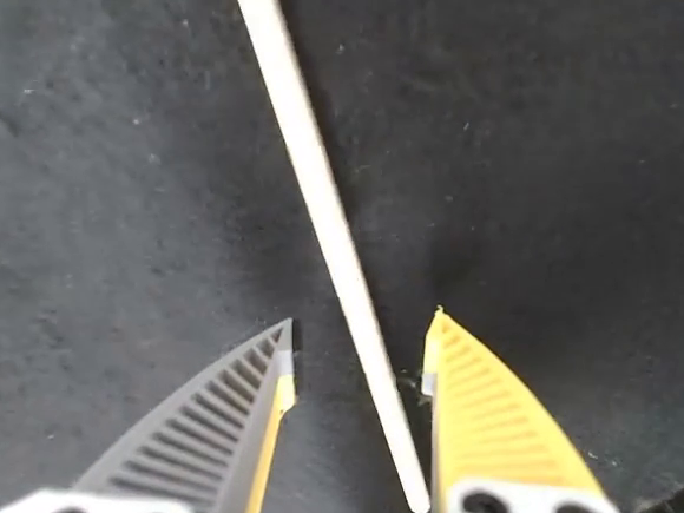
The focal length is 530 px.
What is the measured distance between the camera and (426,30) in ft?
0.351

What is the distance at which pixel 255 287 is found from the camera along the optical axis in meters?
0.131

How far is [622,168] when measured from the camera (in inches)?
4.72

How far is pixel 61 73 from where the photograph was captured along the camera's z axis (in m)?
0.109

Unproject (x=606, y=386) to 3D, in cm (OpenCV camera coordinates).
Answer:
(7.1, 3.5, 14.6)

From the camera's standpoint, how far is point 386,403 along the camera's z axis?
0.142 metres

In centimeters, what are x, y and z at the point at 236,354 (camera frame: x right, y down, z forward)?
(-2.2, 2.0, 11.1)

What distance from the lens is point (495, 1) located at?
105mm

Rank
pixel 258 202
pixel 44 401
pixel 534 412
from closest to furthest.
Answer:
1. pixel 534 412
2. pixel 258 202
3. pixel 44 401

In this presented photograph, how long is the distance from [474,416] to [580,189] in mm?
60

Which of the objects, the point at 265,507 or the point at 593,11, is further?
the point at 265,507

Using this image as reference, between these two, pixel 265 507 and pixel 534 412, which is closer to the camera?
pixel 534 412

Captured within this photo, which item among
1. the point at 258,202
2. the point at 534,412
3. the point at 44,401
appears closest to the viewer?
the point at 534,412

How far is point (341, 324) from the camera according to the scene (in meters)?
0.137

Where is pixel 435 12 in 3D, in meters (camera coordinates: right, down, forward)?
(0.018, -0.048, 0.106)

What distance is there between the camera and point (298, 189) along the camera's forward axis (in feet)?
0.396

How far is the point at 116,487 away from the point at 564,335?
109 mm

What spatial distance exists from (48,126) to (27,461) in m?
0.102

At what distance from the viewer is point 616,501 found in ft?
0.546

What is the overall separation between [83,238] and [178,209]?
2.5 cm

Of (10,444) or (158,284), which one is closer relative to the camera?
(158,284)

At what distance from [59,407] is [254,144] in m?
0.094
